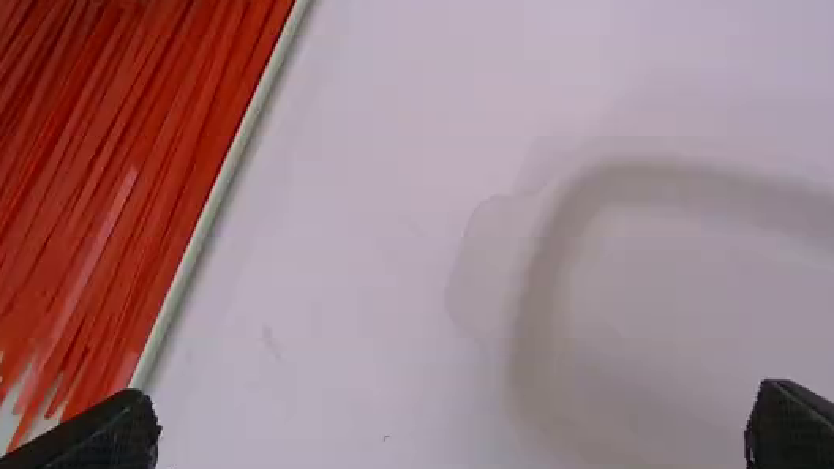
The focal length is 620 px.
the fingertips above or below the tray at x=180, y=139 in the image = below
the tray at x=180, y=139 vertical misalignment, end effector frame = down 4.6 cm
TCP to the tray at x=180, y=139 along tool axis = 24.0 cm
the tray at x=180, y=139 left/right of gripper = left
